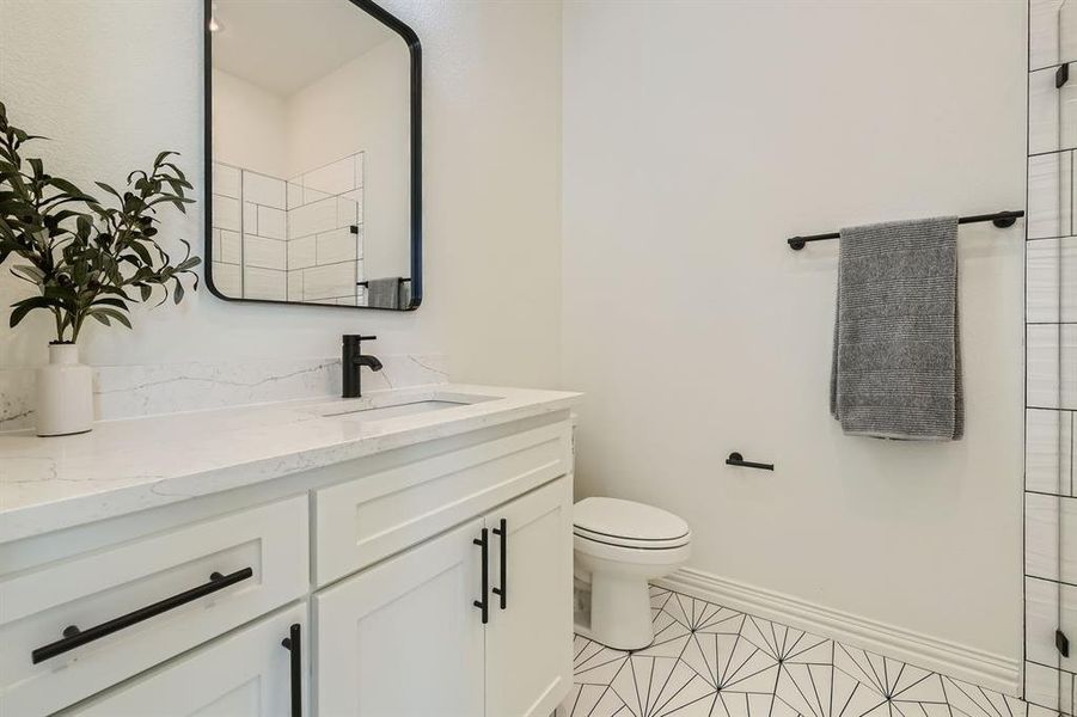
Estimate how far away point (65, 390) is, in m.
0.838
